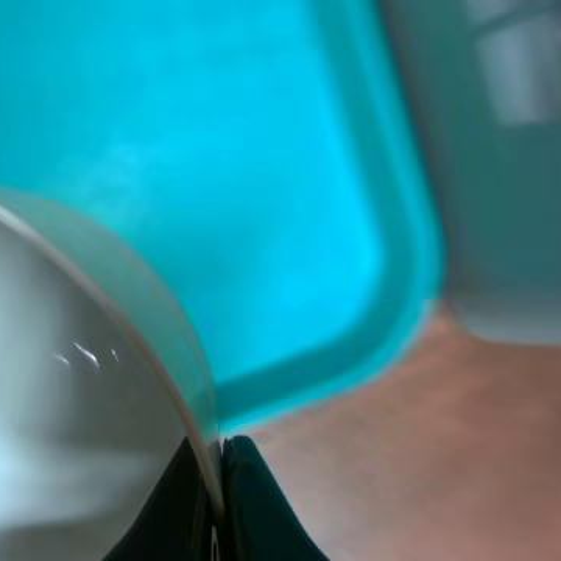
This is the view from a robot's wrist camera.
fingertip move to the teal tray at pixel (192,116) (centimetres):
0.9 to the left, 4.6 up, 12.0 forward
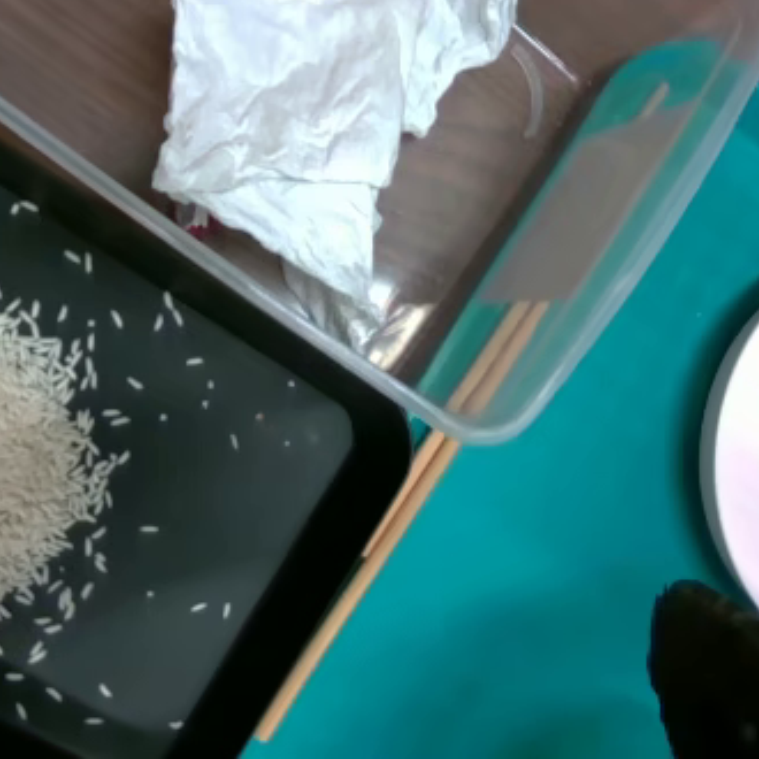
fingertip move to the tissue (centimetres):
1.1 to the right, 6.0 up, 20.2 forward
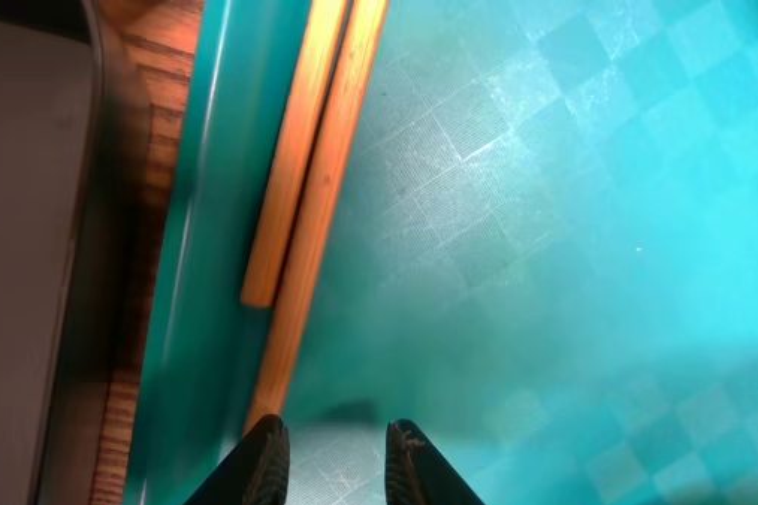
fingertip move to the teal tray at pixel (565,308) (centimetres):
5.2 to the right, 1.7 up, 2.3 forward
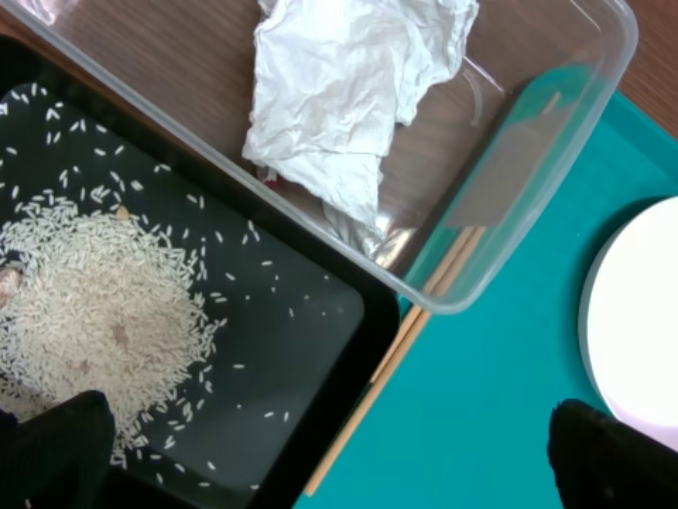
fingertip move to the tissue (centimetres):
1.1 to the right, 6.0 up, 20.2 forward
